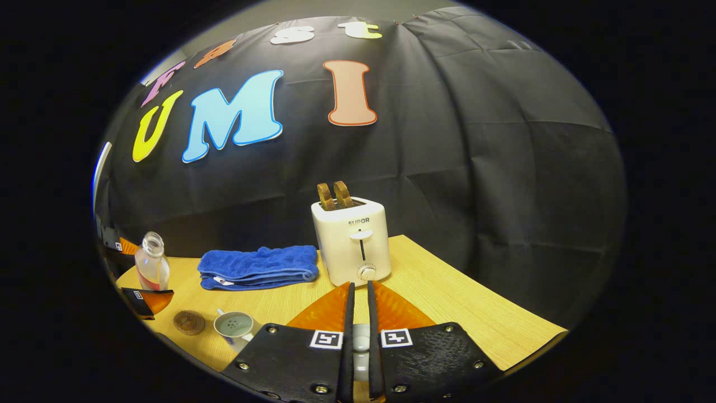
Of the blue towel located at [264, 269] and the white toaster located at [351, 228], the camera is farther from the blue towel.
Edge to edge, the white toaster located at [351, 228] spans 11 cm.
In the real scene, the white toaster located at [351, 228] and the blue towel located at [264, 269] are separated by 22 cm, point to point.
